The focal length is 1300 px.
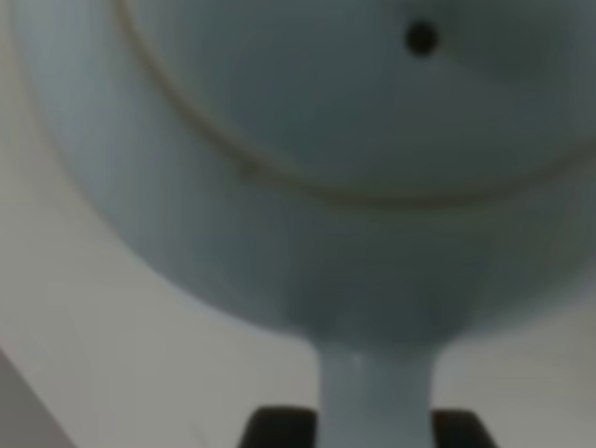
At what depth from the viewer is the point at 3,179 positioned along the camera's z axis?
31.3 centimetres

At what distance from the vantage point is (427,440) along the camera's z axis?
0.110m

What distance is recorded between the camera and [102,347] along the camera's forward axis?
327 mm

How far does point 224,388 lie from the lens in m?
0.309

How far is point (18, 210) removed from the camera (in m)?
0.315

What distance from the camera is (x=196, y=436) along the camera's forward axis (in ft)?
1.065

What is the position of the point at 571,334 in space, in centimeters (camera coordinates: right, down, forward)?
(5.1, 2.1, 24.6)

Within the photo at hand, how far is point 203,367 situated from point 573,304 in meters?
0.101

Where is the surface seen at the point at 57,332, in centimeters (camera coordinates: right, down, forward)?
(-6.0, 2.7, 33.3)

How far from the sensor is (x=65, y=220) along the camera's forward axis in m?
0.308

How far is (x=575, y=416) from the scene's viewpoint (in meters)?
0.257

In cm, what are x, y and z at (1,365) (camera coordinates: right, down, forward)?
(-8.0, 3.8, 35.8)

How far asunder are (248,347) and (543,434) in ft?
0.231

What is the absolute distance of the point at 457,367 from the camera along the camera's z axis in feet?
0.872
